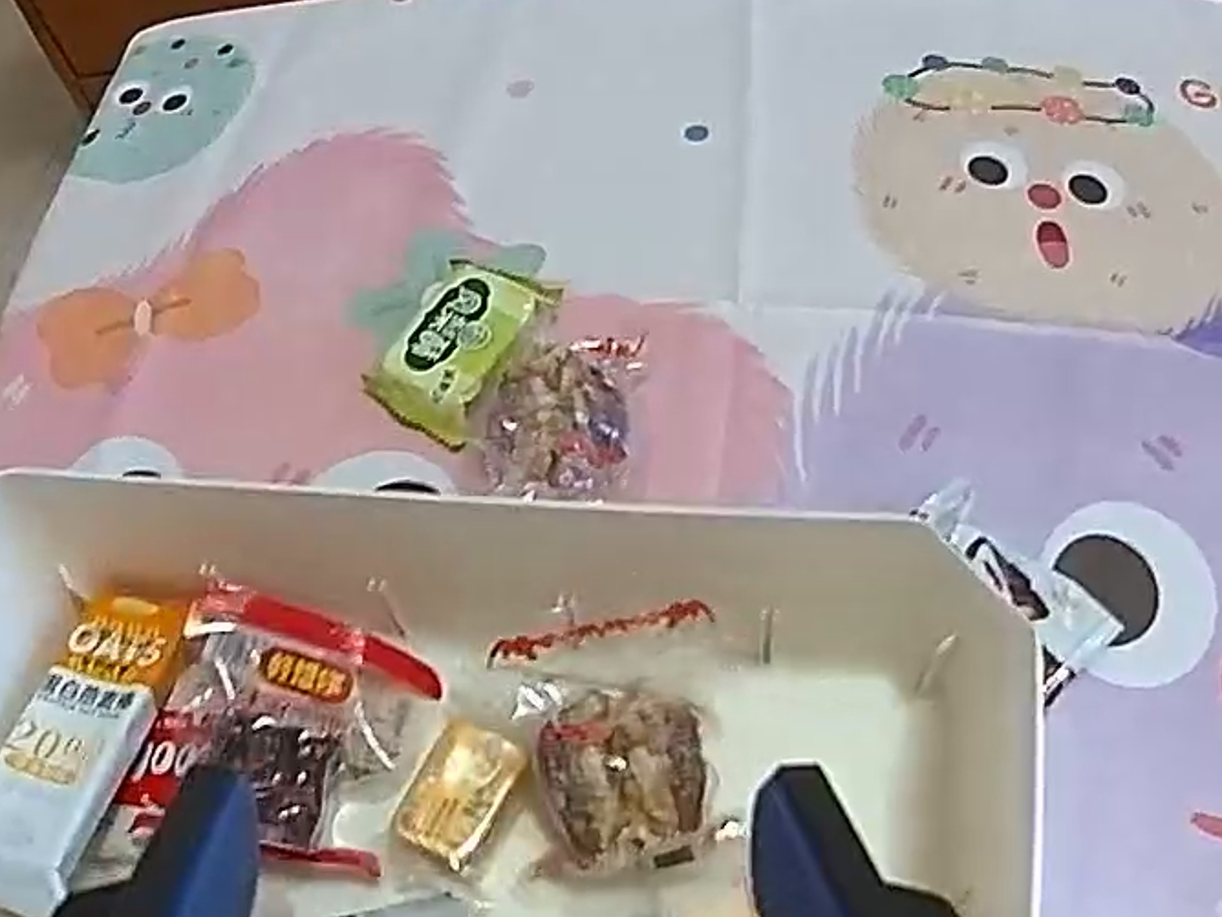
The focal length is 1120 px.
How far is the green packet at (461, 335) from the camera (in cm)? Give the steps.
Real span ≈ 6.8 cm
Opposite edges: (406, 422), (503, 271)
Span in the image = √((503 - 406)² + (422 - 271)²) = 179 px
Depth = focal length · real span / span in the image = 1120 · 6.8 / 179 = 42.5 cm
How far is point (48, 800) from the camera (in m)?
0.309
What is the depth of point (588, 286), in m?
0.428
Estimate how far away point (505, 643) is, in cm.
34.7
